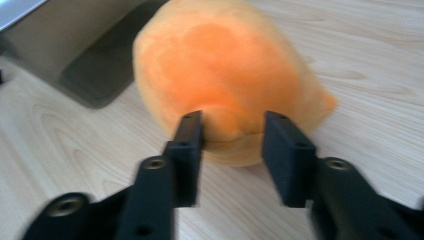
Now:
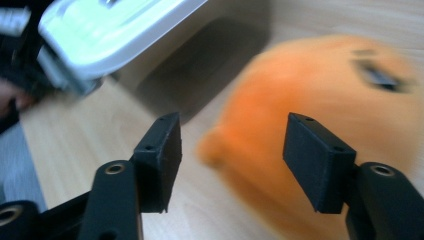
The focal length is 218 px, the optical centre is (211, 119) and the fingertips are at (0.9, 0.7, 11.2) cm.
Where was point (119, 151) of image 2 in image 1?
[40, 140]
